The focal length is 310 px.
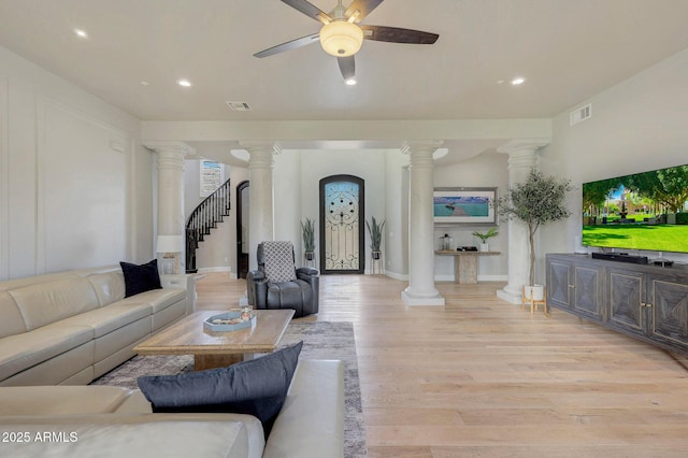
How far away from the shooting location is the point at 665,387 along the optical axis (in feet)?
8.18

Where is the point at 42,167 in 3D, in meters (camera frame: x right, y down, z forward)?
(-3.25, -0.67, 3.33)

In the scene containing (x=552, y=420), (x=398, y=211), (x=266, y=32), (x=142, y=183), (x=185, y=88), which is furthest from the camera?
(x=398, y=211)

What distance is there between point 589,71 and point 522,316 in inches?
124

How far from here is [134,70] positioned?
3.36 m

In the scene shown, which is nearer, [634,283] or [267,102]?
[634,283]

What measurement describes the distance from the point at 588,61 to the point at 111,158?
19.6 ft

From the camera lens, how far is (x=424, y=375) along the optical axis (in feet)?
8.82

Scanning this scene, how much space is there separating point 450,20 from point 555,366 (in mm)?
3206

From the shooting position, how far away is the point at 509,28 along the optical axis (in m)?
2.67

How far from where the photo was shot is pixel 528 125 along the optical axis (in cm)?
496

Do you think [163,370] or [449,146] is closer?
[163,370]

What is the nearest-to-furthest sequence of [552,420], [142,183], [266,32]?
[552,420], [266,32], [142,183]

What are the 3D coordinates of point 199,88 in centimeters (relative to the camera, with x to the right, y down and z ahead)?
(-178, -172, 379)

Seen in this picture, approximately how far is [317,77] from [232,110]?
1624 millimetres

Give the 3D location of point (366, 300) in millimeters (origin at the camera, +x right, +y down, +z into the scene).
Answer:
(383, 1243, 5367)

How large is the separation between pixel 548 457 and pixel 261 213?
4529 millimetres

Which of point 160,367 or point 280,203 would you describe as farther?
point 280,203

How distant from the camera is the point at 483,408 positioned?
222 cm

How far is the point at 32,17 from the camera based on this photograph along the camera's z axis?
251 centimetres

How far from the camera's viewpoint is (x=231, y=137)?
16.3 ft

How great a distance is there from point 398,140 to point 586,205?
2.76m

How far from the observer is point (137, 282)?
3.79 metres
